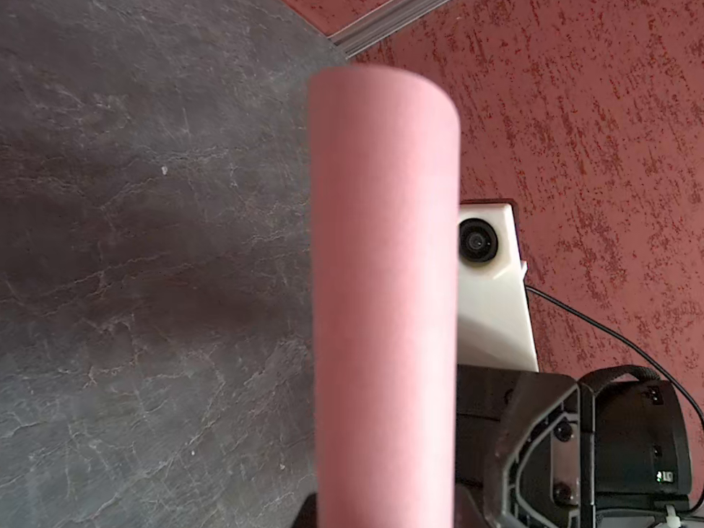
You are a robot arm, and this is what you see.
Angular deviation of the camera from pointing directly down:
63°
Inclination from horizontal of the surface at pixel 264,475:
0°
